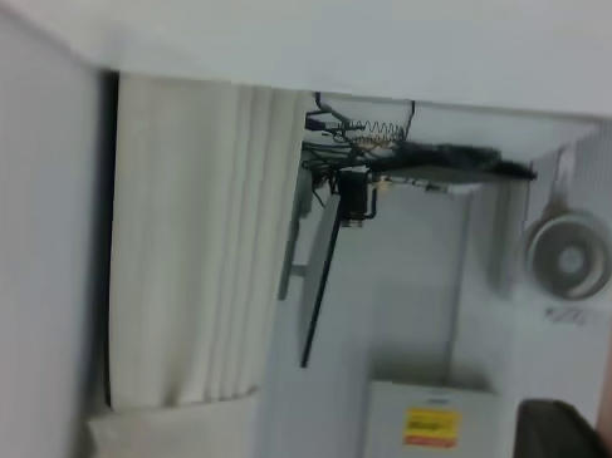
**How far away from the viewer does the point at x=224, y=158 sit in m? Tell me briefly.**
Close to 0.733 meters.

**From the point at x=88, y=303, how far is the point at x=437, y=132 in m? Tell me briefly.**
Estimated: 0.685 meters.

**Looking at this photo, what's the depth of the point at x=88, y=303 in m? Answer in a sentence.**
The depth is 0.746 meters.

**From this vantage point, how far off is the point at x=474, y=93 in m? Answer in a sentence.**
The point at x=474, y=93 sits about 0.609 meters away.

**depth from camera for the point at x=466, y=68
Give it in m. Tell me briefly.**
0.538 meters.

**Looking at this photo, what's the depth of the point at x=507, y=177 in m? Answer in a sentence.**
I'd estimate 1.611 meters.

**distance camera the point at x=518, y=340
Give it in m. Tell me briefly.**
2.286 meters from the camera.

